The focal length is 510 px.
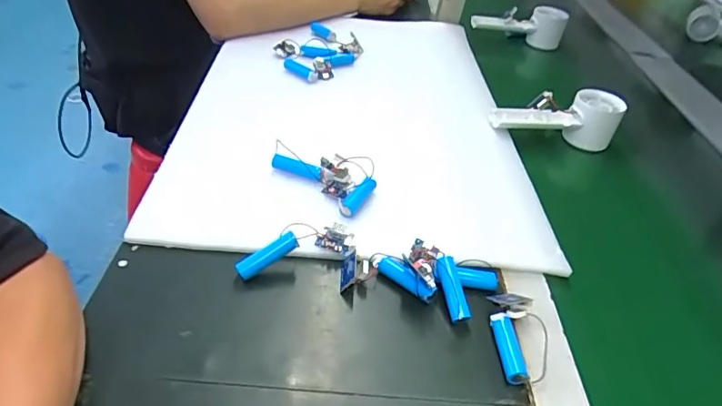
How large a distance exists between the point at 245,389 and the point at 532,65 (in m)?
0.82

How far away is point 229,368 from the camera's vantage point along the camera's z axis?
32.8 centimetres

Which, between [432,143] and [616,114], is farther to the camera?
[432,143]

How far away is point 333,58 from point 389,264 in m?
0.39

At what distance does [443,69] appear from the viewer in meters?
0.95

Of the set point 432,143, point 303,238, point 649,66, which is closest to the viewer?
point 303,238

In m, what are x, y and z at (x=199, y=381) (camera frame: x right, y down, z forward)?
(-0.101, 0.112, 0.320)

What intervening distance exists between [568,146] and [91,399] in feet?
1.85

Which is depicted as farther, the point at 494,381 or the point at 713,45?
the point at 713,45

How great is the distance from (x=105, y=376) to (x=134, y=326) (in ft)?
0.13

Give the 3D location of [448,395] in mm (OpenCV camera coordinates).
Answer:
(57, 125, 331)

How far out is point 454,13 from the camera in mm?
927

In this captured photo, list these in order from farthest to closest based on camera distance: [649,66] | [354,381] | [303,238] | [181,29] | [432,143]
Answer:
1. [432,143]
2. [649,66]
3. [181,29]
4. [303,238]
5. [354,381]

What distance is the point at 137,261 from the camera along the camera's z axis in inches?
15.52

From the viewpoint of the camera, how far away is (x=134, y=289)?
374mm

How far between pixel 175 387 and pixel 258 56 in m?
0.50

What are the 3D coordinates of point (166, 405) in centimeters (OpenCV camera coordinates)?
(-11.6, 12.1, 30.5)

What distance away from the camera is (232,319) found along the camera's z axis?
1.183 feet

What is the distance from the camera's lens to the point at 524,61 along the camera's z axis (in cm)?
93.5

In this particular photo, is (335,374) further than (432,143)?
No

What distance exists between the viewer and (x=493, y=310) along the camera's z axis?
378 millimetres

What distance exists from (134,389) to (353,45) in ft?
1.79

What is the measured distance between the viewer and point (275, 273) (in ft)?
1.34
